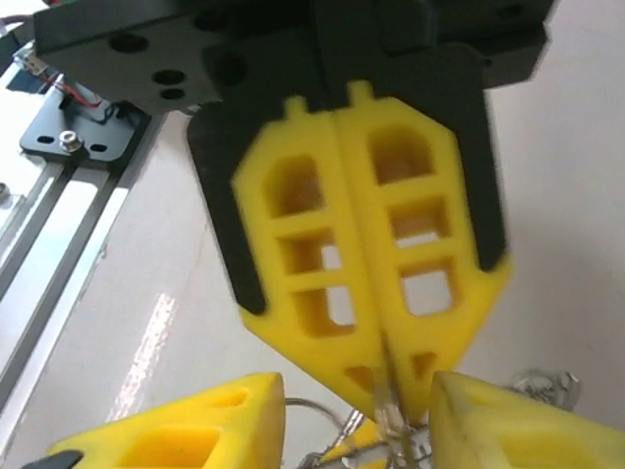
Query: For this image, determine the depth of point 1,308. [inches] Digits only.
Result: 11.2
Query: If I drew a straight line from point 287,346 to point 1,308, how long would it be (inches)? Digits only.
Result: 9.8
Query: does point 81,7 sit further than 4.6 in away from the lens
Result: no
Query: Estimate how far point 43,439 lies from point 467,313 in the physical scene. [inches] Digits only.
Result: 9.2
